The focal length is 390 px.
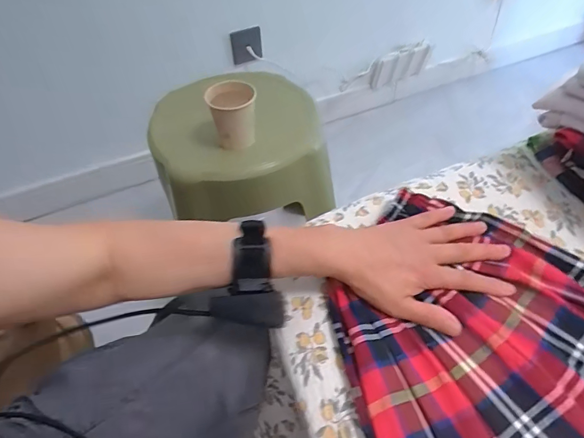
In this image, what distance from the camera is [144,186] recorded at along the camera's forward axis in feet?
3.77

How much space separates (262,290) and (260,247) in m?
0.04

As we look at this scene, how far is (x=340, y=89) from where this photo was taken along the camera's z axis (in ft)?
4.26

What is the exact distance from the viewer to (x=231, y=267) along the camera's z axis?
0.36 meters

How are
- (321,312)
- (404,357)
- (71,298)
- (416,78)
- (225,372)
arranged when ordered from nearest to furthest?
1. (71,298)
2. (404,357)
3. (321,312)
4. (225,372)
5. (416,78)

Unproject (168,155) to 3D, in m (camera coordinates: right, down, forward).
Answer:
(-0.175, -0.089, 0.544)

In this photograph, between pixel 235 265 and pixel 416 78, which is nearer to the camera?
pixel 235 265

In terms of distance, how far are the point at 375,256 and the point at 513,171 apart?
10.09 inches

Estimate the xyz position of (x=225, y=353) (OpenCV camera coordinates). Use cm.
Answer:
(-7.5, 15.0, 43.3)

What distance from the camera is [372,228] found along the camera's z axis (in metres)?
0.41

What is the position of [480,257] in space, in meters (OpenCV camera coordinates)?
(0.196, 0.040, 0.413)

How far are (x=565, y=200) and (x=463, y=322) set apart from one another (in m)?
0.23

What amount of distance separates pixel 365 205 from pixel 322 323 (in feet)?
0.54

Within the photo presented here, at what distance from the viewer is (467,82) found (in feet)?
4.99

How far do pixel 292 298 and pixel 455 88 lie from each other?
1.35 metres

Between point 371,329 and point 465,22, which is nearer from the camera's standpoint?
point 371,329

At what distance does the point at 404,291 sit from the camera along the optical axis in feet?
1.23

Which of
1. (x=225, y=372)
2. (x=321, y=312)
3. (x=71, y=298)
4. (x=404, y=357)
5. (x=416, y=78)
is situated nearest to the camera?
(x=71, y=298)

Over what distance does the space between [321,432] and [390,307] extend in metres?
0.13

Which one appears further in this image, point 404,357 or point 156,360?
point 156,360

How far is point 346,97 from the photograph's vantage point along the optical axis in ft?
4.43

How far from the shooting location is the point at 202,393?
1.424ft

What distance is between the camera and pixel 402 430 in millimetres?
305
